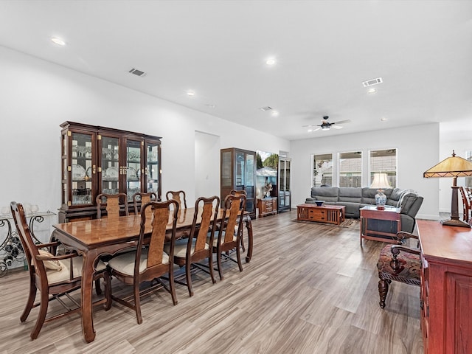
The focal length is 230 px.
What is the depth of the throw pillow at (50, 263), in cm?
194.1
